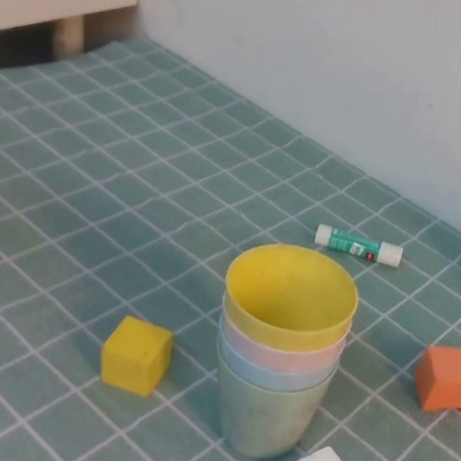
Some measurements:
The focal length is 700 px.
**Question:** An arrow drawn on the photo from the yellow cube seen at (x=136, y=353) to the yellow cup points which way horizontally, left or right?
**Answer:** Right.

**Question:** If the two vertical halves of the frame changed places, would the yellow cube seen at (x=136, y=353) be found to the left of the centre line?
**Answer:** No.

